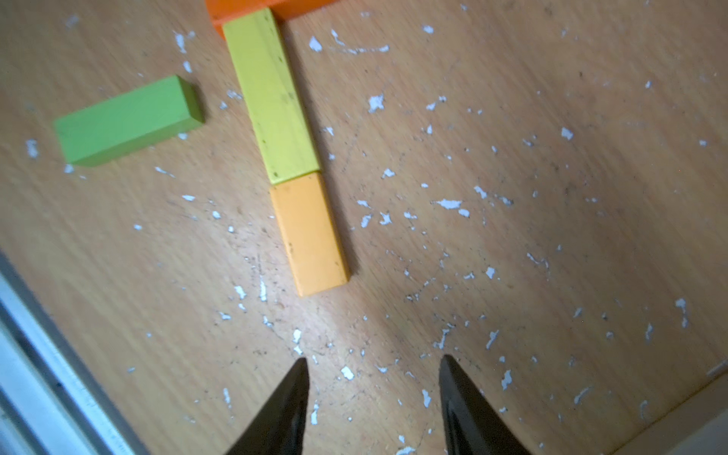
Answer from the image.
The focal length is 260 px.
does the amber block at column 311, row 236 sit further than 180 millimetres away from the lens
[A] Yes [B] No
B
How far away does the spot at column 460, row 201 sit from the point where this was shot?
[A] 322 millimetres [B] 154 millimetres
B
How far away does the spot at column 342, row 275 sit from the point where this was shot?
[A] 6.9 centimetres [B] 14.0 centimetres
B
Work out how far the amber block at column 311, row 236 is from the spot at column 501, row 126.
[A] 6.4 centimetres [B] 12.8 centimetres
B
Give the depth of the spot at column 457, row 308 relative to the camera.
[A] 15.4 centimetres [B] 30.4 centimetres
A
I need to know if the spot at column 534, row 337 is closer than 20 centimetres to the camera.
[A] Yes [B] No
A
